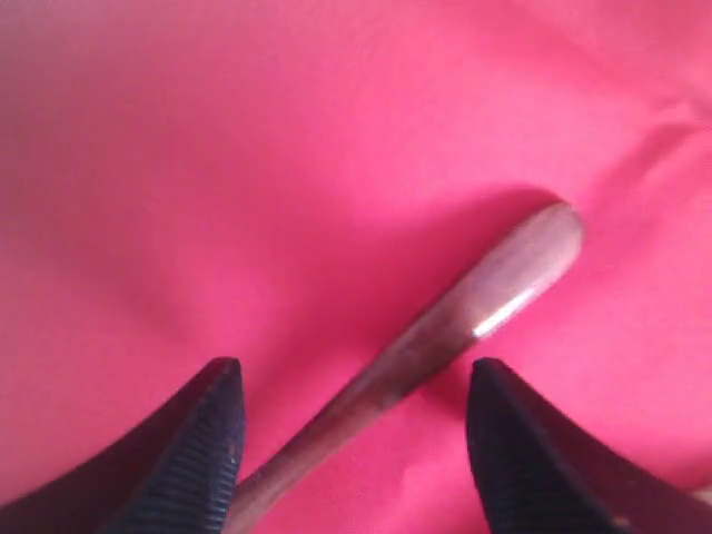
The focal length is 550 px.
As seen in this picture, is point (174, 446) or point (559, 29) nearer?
point (174, 446)

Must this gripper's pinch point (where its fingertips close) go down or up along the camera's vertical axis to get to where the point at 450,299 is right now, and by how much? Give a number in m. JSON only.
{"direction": "up", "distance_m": 0.021}

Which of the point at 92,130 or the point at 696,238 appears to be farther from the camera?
the point at 92,130

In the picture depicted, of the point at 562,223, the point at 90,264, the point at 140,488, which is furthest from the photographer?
the point at 90,264

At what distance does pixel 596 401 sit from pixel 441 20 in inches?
3.88

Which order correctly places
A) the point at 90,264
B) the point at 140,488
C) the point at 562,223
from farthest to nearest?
1. the point at 90,264
2. the point at 562,223
3. the point at 140,488

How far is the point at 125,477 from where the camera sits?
7.2 centimetres

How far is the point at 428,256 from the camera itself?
136 mm

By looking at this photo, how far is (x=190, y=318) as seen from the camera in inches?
5.68

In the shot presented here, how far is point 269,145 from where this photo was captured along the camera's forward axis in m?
0.141

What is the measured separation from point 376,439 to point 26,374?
0.317 feet

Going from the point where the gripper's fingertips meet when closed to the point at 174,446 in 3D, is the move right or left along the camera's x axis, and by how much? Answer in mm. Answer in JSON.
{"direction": "left", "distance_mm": 28}

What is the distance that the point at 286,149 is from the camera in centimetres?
14.1

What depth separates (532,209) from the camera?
132mm

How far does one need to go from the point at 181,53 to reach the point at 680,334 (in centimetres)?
14.0

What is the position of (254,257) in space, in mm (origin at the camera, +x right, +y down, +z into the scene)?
(-26, 3, 142)

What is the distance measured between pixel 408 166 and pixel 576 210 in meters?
0.041

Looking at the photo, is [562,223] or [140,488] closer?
[140,488]

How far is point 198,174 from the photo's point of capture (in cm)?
14.4

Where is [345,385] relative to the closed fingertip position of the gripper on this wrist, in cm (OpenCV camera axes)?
(-0.4, 0.1, 1.7)

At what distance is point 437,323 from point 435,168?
38 mm

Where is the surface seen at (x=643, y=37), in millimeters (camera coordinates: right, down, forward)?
(67, -48, 129)

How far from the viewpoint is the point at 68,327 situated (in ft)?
0.488

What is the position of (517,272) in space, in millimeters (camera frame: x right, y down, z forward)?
(38, 6, 126)

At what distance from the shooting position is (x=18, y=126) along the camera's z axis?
151 mm

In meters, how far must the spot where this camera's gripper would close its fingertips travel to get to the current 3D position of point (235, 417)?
0.027

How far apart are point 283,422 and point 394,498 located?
1.31 inches
